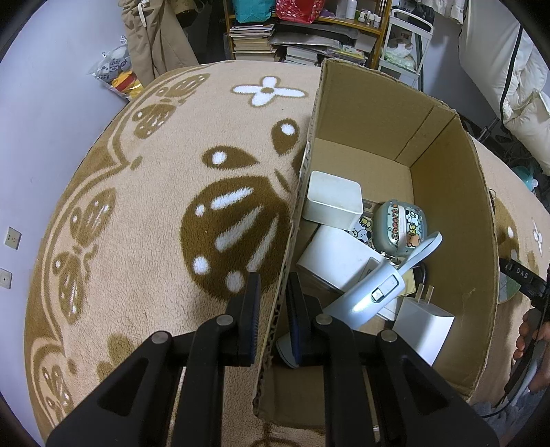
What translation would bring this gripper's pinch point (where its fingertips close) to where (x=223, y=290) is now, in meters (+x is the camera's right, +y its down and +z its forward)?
(-0.042, 0.023, 0.046)

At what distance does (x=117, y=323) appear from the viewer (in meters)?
0.16

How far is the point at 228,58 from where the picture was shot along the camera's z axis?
80.4 centimetres

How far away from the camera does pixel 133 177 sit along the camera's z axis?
232mm

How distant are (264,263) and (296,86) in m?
0.28

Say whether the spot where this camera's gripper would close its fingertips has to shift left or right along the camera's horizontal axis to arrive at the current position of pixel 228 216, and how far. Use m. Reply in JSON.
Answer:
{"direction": "left", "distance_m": 0.041}

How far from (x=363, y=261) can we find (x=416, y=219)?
0.07 meters

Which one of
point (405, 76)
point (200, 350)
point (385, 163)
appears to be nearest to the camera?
point (200, 350)

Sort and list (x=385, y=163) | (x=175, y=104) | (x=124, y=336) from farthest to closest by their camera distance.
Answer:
(x=175, y=104), (x=385, y=163), (x=124, y=336)

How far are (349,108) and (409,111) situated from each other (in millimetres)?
63

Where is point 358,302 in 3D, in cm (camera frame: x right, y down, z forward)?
(6.2, 5.6, 13.7)

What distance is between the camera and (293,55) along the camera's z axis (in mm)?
762

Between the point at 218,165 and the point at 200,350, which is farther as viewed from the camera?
the point at 218,165

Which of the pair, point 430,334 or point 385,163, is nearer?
point 430,334

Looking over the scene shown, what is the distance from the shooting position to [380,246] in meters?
0.18

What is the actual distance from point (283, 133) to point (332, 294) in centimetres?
18.8

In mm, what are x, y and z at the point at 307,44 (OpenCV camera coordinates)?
(162, -815, 694)

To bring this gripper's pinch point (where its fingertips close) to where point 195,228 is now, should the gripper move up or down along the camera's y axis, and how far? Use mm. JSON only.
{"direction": "up", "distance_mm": 31}

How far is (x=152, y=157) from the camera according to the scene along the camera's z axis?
0.24m

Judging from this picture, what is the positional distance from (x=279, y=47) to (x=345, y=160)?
91.3 centimetres

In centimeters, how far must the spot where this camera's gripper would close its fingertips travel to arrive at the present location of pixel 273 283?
5.1

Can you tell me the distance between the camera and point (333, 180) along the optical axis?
18.7 cm

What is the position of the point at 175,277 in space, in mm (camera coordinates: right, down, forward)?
(-91, 49, 181)

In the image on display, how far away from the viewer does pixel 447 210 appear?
0.482ft

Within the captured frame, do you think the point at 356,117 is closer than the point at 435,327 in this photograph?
No

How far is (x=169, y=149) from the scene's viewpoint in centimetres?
24.3

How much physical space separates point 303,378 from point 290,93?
1.177ft
